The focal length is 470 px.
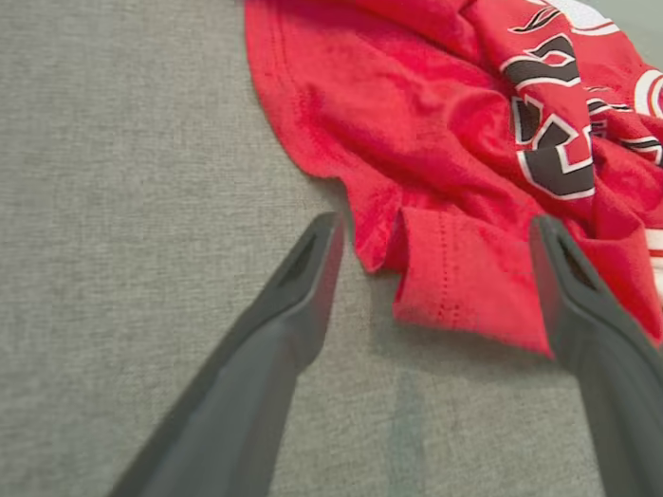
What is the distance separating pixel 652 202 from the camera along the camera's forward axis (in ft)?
0.625

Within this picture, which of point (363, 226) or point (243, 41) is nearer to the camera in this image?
point (363, 226)

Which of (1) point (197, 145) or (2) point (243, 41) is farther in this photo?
(2) point (243, 41)

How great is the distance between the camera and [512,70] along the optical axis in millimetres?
208

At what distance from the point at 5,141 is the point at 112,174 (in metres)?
0.034

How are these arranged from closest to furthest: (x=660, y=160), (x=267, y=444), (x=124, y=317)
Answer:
(x=267, y=444), (x=124, y=317), (x=660, y=160)

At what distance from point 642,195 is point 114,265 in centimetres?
21.3

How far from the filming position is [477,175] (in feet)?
0.597

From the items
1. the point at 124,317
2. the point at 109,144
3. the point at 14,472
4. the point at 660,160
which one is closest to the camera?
the point at 14,472

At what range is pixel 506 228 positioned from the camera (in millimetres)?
185

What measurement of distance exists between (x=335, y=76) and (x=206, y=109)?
2.34 inches

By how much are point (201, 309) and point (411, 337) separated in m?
0.070

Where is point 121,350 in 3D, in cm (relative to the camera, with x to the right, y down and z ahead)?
(-5.8, 2.8, 14.4)

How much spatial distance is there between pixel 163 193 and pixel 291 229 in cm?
4.5

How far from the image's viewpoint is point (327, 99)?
19.7 centimetres

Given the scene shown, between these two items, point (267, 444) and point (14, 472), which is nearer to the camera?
point (267, 444)

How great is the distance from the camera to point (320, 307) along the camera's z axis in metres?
0.091

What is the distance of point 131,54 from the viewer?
7.96 inches

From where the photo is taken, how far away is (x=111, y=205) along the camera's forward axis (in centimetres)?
16.4

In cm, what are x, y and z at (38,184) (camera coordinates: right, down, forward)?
(-9.2, -2.1, 16.2)

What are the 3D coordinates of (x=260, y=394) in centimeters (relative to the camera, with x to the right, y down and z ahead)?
(-1.0, 2.1, 7.4)

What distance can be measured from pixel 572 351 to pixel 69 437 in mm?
124

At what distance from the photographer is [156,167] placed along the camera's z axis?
0.176 meters
